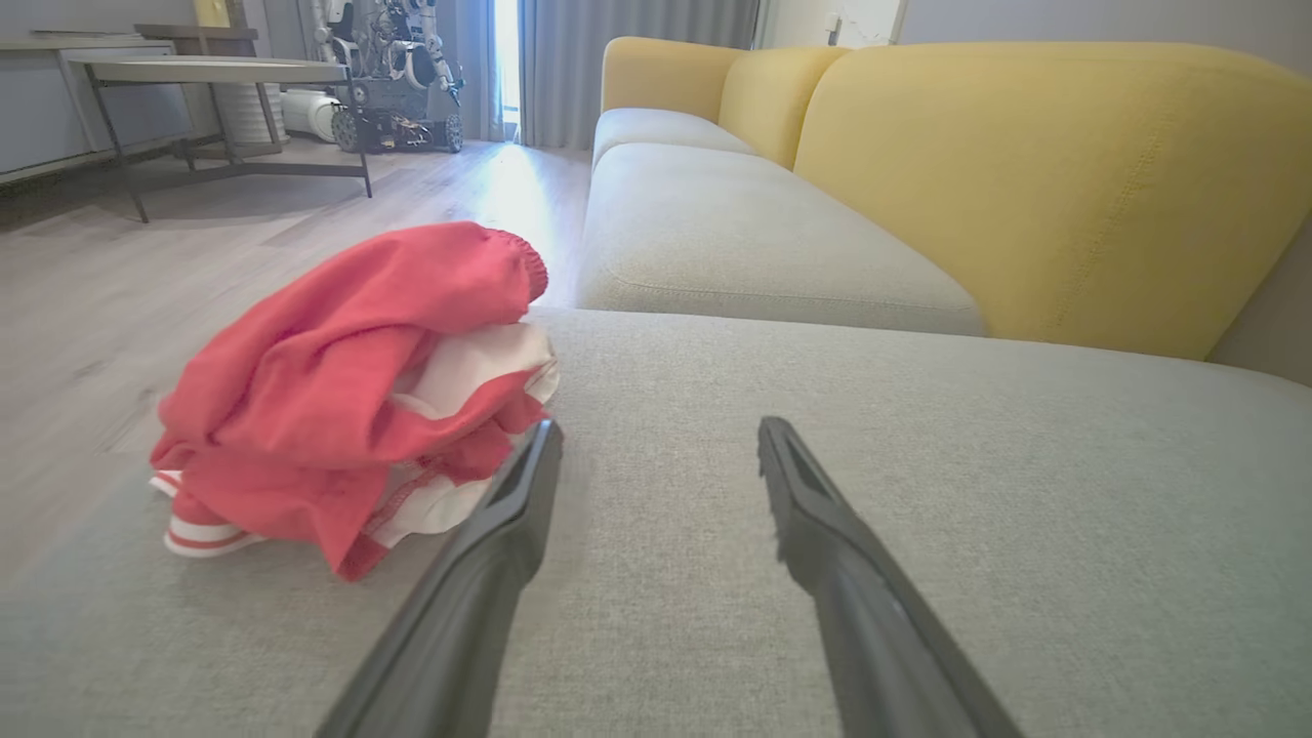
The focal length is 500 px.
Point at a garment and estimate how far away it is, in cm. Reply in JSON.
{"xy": [354, 394], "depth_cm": 16.2}
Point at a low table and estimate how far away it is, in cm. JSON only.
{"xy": [205, 78], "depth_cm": 145.4}
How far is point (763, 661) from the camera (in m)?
0.19
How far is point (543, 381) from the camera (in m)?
0.26
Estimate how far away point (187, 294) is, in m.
1.17
